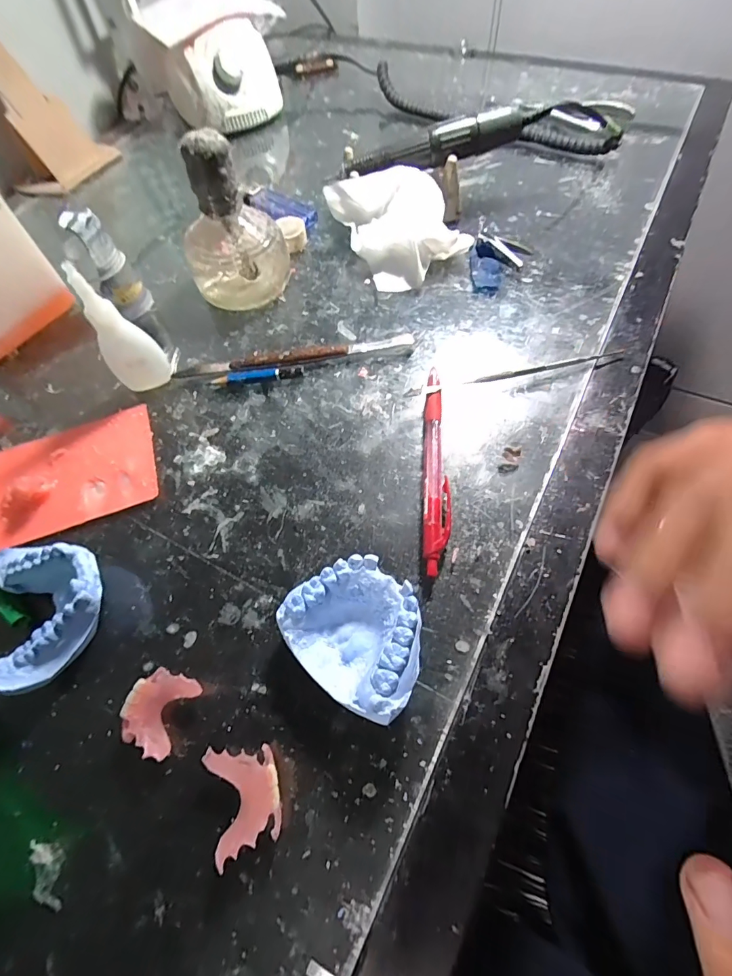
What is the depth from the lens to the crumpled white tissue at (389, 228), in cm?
33.6
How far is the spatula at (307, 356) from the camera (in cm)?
30.0
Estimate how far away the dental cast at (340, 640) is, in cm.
20.1
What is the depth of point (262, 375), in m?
0.290
